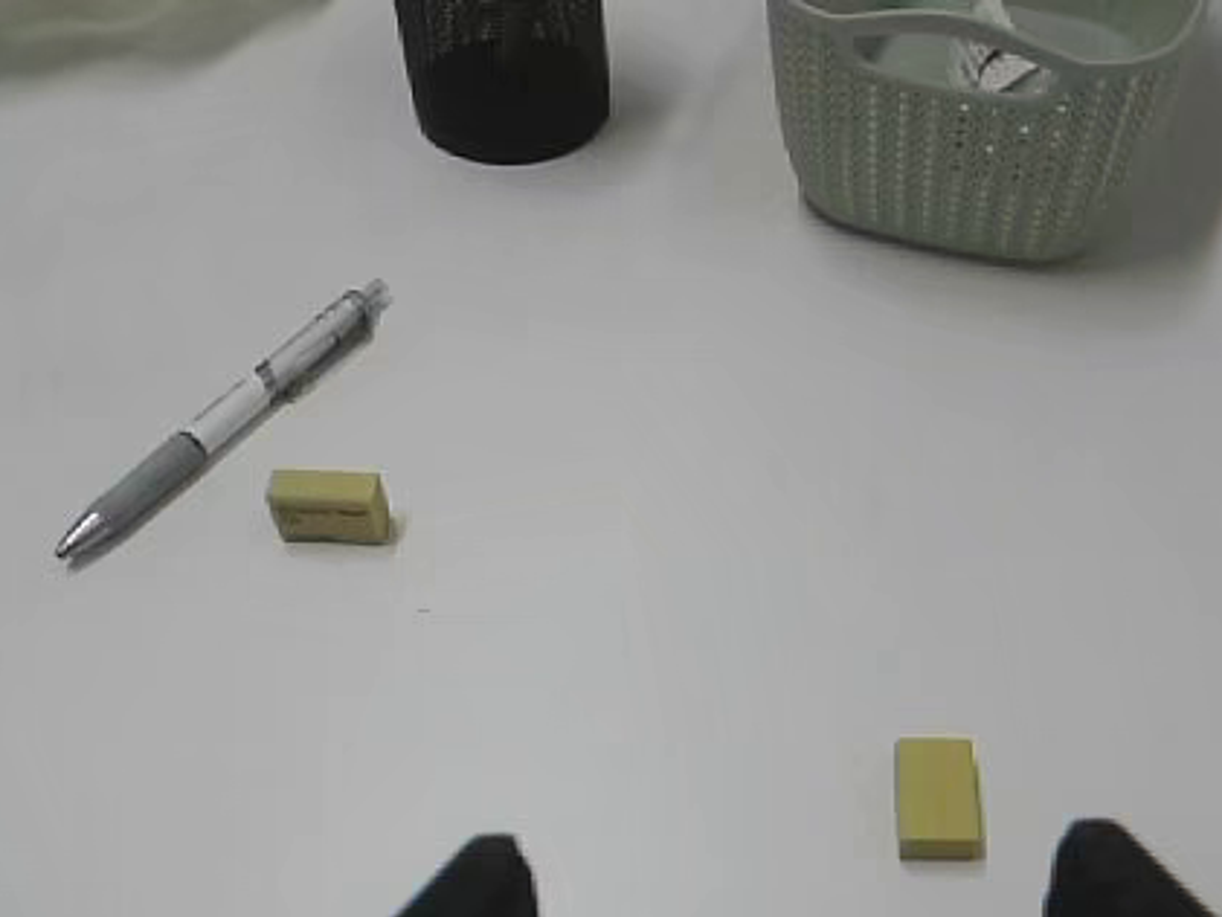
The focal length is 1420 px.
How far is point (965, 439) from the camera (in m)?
0.474
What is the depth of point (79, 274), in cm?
51.0
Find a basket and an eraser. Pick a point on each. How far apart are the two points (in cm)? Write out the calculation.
Basket: pixel (912, 158), depth ≈ 49.5 cm
Eraser: pixel (938, 782), depth ≈ 38.0 cm
Difference in the image plane ≈ 20.5 cm
Depth difference = 49.5 − 38.0 = 11.5 cm
Straight-line distance = √(difference in the image plane² + depth difference²) = √(20.5² + 11.5²) = 23.5 cm
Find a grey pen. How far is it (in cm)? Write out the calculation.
Position in the image: (352, 317)
Edges: (62, 555), (388, 289)
Apparent span = √((388 − 62)² + (555 − 289)²) = 421 px
True span ≈ 14.6 cm
Distance from the camera = focal length × true span / apparent span = 1420 × 14.6 / 421 = 49.2 cm
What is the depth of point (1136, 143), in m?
0.487
